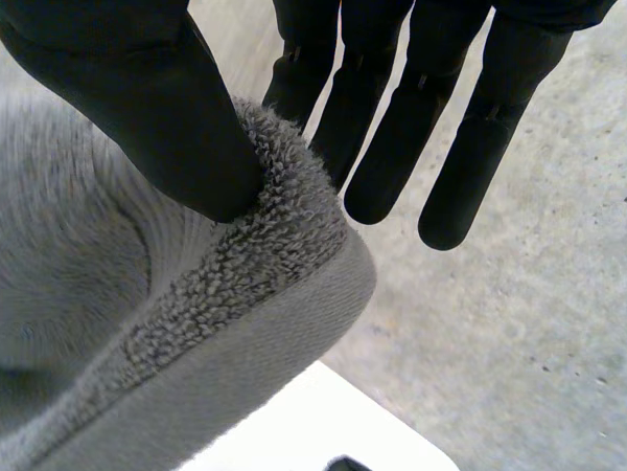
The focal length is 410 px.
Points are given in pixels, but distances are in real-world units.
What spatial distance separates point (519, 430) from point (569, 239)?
0.994 ft

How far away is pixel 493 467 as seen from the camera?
647 millimetres

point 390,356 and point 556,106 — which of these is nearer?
point 556,106

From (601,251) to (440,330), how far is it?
0.807ft

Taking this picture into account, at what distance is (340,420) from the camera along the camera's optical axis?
58.7cm

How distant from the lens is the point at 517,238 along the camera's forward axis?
583mm

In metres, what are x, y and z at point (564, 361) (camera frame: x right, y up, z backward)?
(0.362, -0.182, -0.587)

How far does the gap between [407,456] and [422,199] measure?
1.245ft

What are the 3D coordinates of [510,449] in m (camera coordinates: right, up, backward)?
(0.306, -0.333, -0.634)

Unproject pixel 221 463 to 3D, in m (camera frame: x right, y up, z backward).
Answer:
(-0.093, -0.230, -0.413)

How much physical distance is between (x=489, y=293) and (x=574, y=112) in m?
0.271

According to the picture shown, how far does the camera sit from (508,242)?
58.8 cm

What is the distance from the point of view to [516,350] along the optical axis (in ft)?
1.991

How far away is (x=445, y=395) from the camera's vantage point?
2.143 feet

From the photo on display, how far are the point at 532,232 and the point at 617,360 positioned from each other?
20.9cm

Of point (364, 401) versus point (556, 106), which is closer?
point (556, 106)

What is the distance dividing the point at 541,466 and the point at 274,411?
430 mm

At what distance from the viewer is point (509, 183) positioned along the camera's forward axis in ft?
1.887

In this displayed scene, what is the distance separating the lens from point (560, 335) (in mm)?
583

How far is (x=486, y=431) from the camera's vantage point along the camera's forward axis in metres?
0.642
